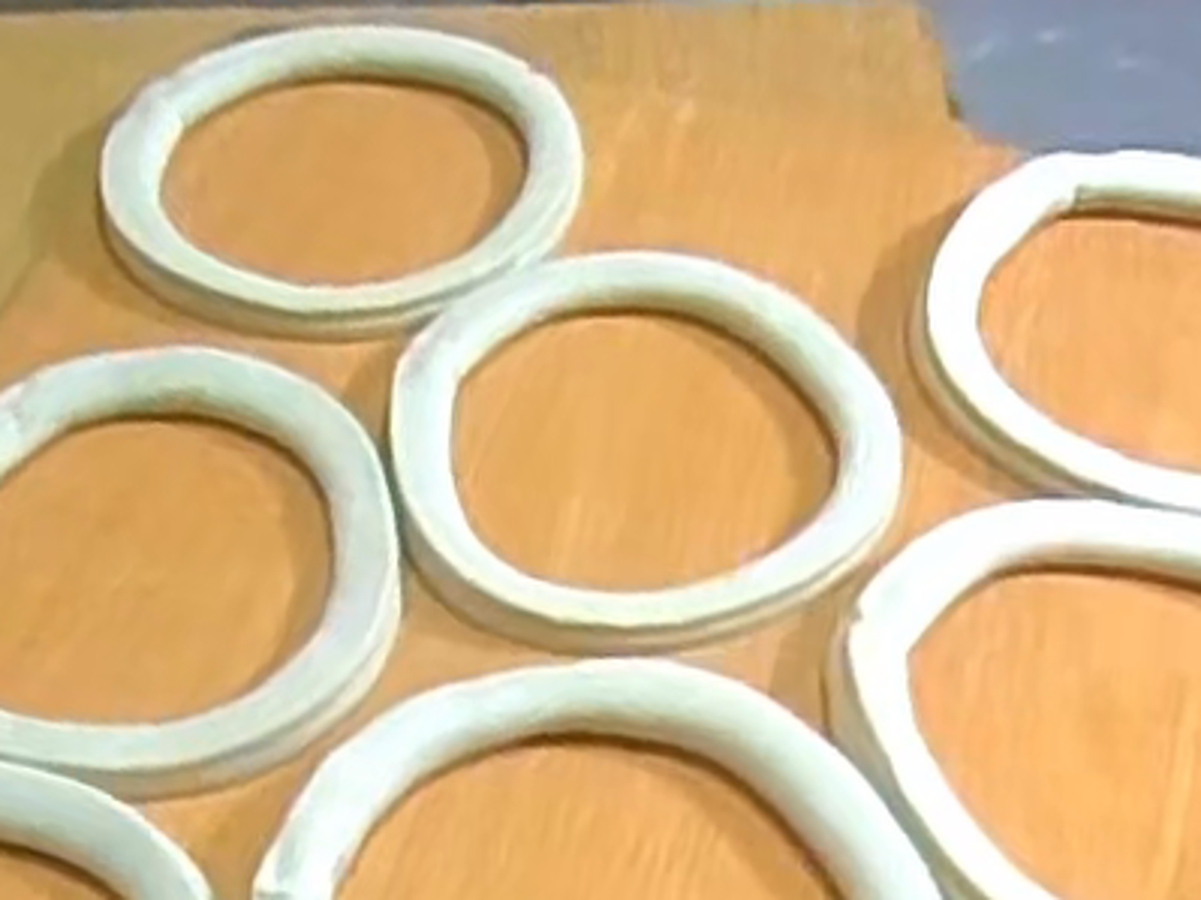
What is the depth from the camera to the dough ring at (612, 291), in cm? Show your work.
Edge pixels: (385, 449), (903, 449)
Real span parallel to the image plane ≈ 17.4 cm
Span in the image = 903 − 385 = 518 px
Focal length ≈ 1920 px
Depth = focal length × real span ÷ span in the image = 1920 × 17.4 ÷ 518 = 64.5 cm
